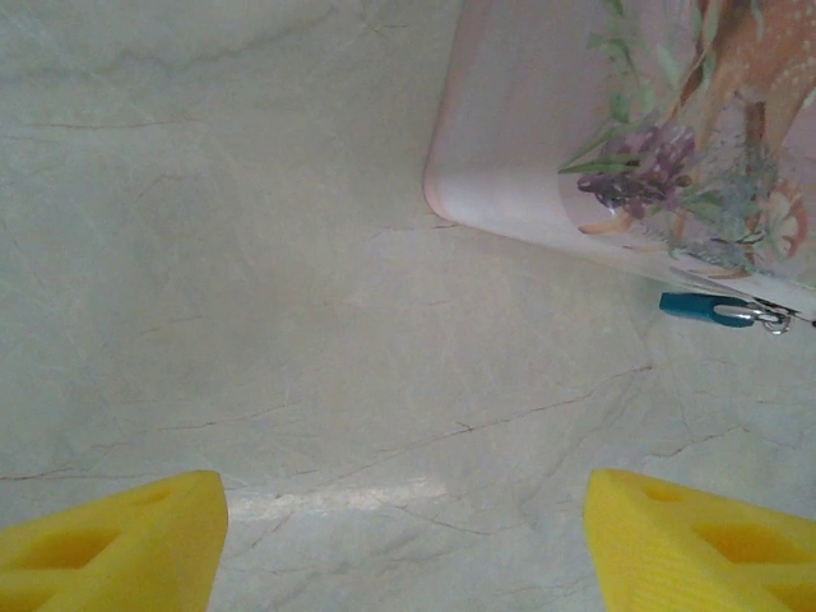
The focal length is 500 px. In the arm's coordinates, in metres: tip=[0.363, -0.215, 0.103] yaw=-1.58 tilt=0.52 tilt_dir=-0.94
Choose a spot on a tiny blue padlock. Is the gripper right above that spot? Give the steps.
Tiny blue padlock: pixel (705, 307)
Going straight down, the gripper lands at: (299, 380)
Gap right in the picture ≈ 0.143 m
Gap up in the picture ≈ 0.019 m
Picture right, in the arm's axes = (cos(yaw), sin(yaw)) = (cos(-1.58), sin(-1.58)) = (-0.009, -1.000)
Picture up, in the arm's axes = (-sin(yaw), cos(yaw)) = (1.000, -0.009)
Move = gap right * picture right + gap up * picture up = 0.143 * (-0.009, -1.000) + 0.019 * (1.000, -0.009) = (0.018, -0.143) m
Goal = tip + move = (0.363, -0.215) + (0.018, -0.143) = (0.381, -0.358) m
Length of the move = sqrt(0.018^2 + (-0.143)^2) = 0.144 m
Lined up (within 0.02 m)? 0.144 >= 0.02, so no
